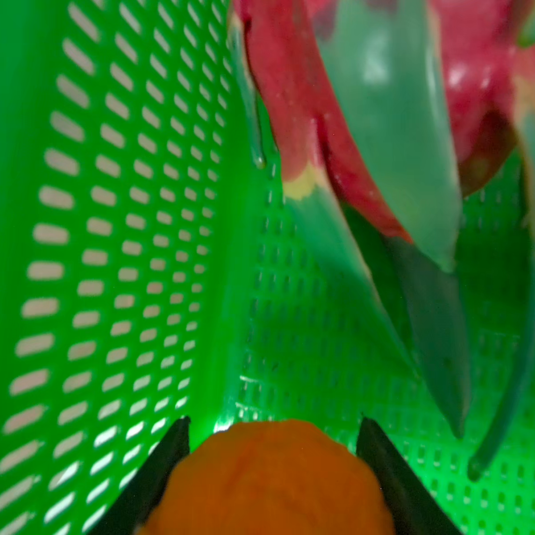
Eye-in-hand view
Q1. you're the gripper. is the green basket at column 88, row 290 less than 9 cm from your fingertips? Write 1 for yes and 0 for no.
A1. 1

